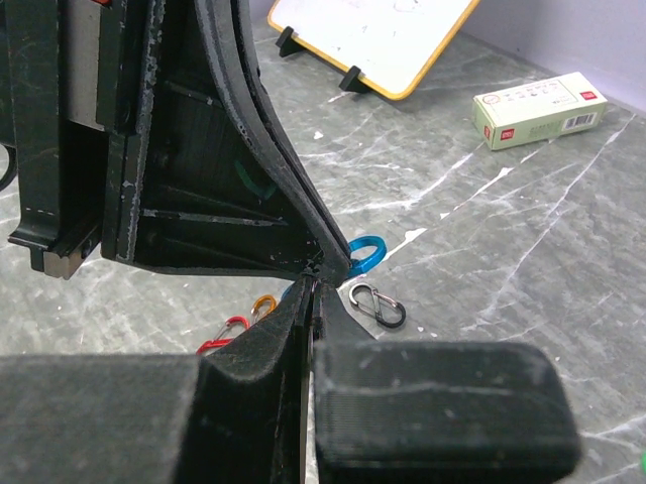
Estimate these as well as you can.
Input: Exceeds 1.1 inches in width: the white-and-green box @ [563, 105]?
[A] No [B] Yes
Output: [B]
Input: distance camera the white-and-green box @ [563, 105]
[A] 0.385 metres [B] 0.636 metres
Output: [A]
